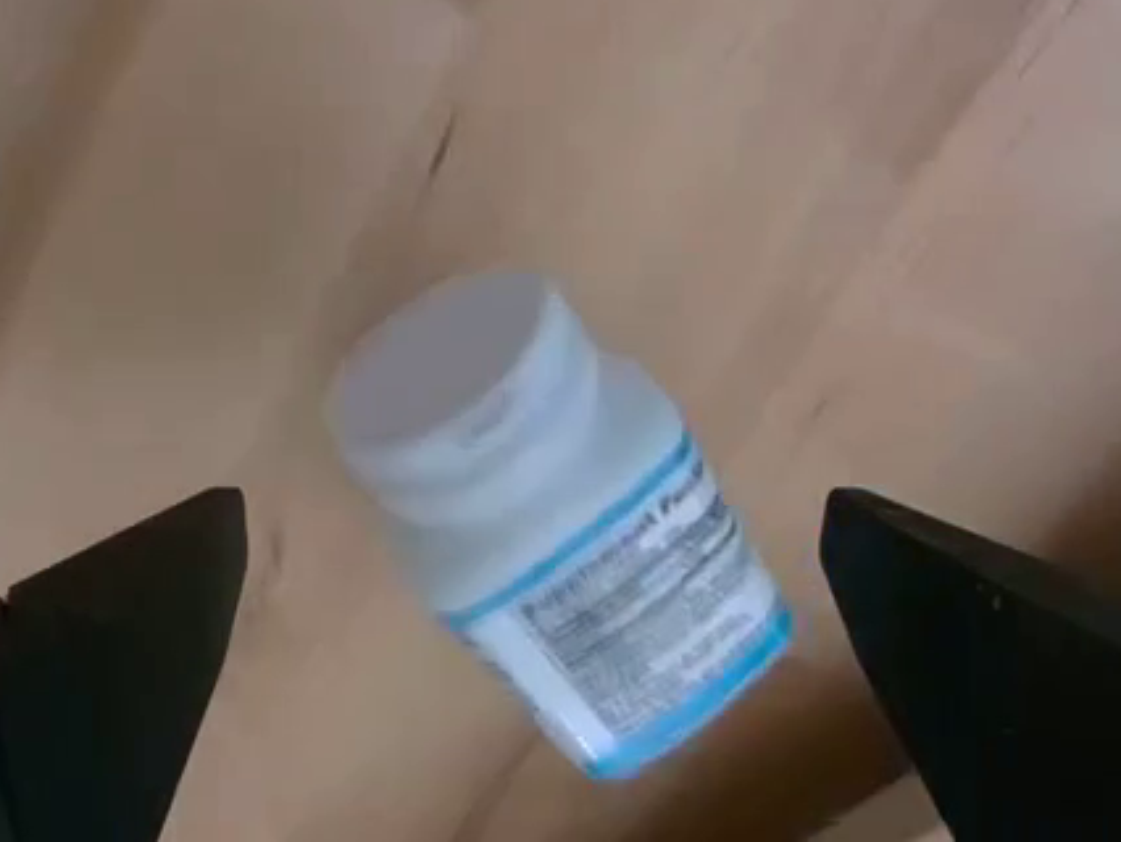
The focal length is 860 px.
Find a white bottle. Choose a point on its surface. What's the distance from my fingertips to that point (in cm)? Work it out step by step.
Where the fingertips would meet: pixel (549, 519), depth ≈ 10.9 cm
White bottle: pixel (514, 443), depth ≈ 11.6 cm
Forward = object depth - fingertip depth = 11.6 - 10.9 = 0.7 cm
Right of the fingertips ≈ -0.4 cm
Down from the fingertips ≈ -0.9 cm
Distance = √(forward² + right² + down²) = √(0.7² + (-0.4)² + (-0.9)²) = 1.2 cm
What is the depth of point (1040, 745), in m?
0.07
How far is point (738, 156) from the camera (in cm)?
15.0
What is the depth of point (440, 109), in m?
0.13
